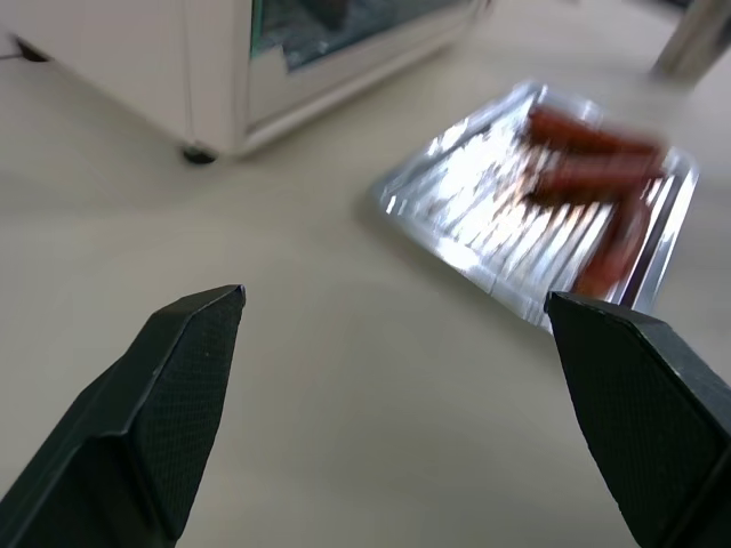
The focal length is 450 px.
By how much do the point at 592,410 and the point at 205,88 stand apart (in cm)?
18.0

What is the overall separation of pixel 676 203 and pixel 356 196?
0.690ft

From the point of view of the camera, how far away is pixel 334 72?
24.3cm

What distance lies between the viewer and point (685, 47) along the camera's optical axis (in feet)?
1.40

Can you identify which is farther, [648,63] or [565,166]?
[648,63]

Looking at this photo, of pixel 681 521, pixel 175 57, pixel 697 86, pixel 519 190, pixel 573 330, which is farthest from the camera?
pixel 697 86

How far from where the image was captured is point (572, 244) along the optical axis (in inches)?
9.53

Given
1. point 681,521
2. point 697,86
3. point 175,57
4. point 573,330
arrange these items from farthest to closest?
1. point 697,86
2. point 175,57
3. point 573,330
4. point 681,521

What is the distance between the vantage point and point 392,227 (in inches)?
8.46

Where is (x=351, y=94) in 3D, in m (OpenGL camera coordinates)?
(-0.008, 0.109, -0.268)

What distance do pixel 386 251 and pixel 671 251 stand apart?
168 mm

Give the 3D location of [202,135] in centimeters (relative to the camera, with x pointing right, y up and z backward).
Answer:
(-7.3, 6.3, -20.1)

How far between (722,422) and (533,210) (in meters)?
0.21

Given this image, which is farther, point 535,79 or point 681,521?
point 535,79

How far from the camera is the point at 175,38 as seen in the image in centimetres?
17.5

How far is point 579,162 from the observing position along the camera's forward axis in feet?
0.95

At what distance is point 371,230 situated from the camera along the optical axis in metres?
0.21

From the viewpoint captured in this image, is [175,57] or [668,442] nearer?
[668,442]

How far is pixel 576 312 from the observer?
88 mm

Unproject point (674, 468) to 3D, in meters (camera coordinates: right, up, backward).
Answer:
(0.043, -0.027, -0.062)

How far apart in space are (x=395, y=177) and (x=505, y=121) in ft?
0.40

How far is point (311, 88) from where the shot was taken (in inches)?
9.08

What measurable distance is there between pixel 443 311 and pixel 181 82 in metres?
0.15
